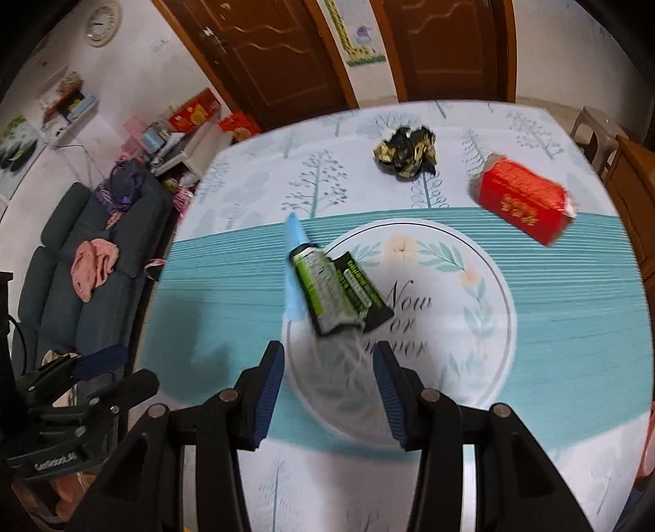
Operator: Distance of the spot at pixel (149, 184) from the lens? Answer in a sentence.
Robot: Looking through the camera, the spot at pixel (149, 184) is about 50.3 in away.
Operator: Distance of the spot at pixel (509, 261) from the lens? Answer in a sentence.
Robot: Looking through the camera, the spot at pixel (509, 261) is about 7.1 in away.
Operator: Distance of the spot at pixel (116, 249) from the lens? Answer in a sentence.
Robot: Looking through the camera, the spot at pixel (116, 249) is about 42.4 in away.
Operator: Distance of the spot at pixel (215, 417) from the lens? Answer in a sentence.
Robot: Looking through the camera, the spot at pixel (215, 417) is about 2.5 in away.
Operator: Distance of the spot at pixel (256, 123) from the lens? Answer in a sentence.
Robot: Looking through the camera, the spot at pixel (256, 123) is about 64.4 in away.
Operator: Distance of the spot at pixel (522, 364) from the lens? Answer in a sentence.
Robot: Looking through the camera, the spot at pixel (522, 364) is about 5.7 in away.
